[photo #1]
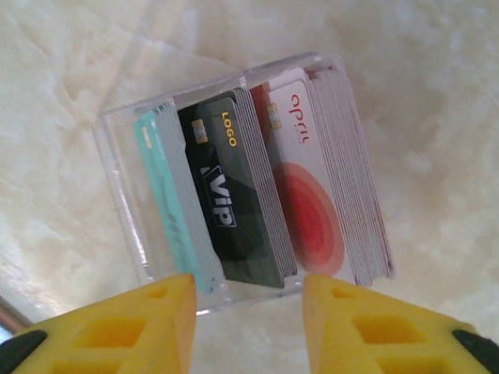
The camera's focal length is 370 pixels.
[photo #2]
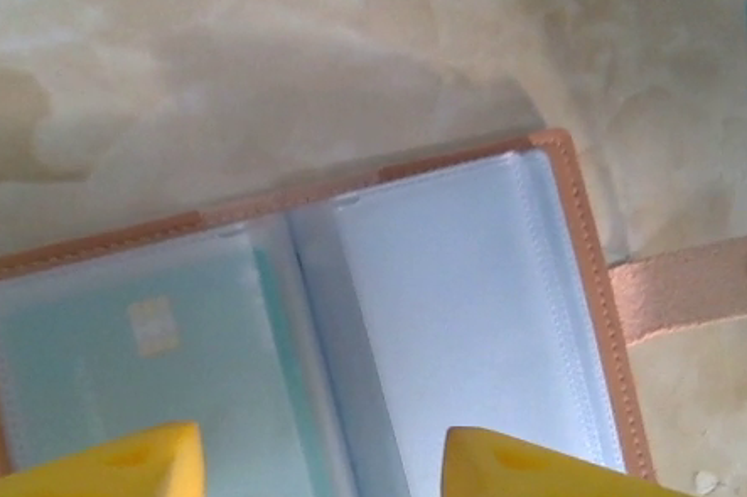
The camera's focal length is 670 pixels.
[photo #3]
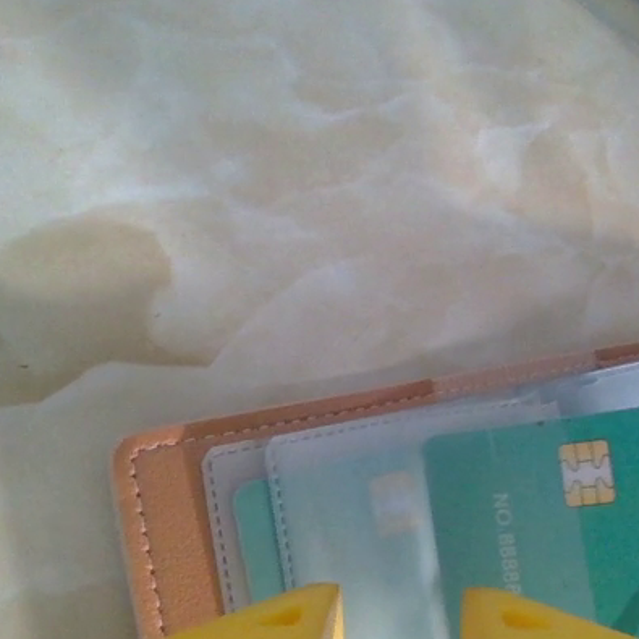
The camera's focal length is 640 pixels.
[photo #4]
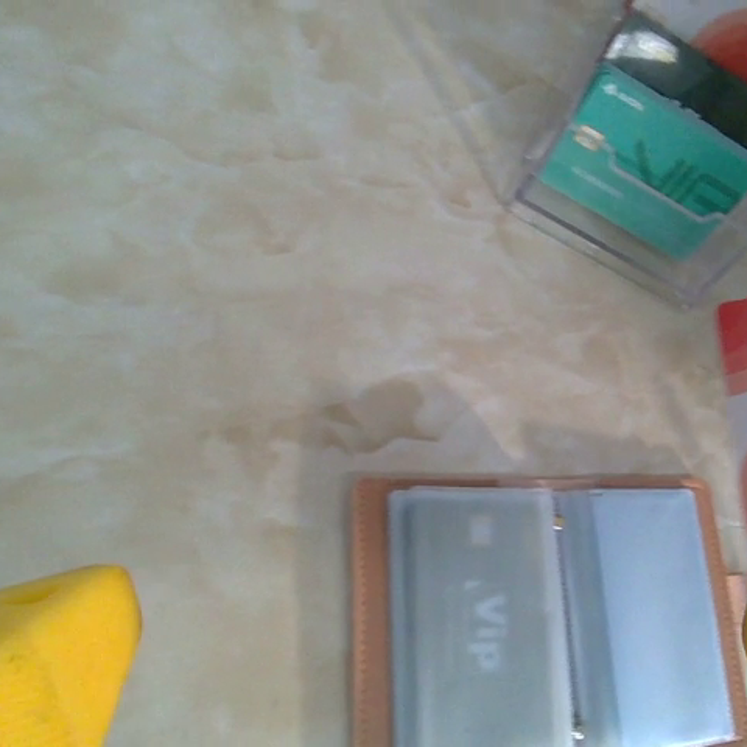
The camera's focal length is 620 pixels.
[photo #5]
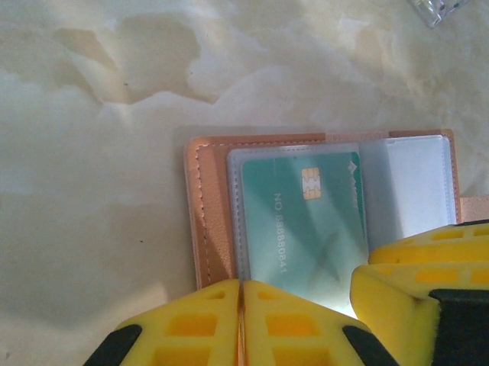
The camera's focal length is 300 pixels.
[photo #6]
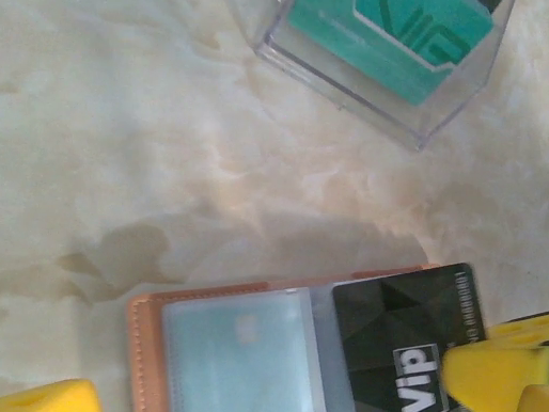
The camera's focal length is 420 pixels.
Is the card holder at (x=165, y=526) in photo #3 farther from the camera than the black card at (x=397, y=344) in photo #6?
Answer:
no
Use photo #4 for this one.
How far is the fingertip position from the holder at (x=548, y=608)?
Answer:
14.2 centimeters
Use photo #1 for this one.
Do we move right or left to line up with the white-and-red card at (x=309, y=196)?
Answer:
right
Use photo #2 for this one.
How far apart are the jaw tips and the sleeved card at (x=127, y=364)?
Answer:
5.2 centimeters
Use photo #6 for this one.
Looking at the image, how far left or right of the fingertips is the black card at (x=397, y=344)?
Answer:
right: 3.3 centimeters
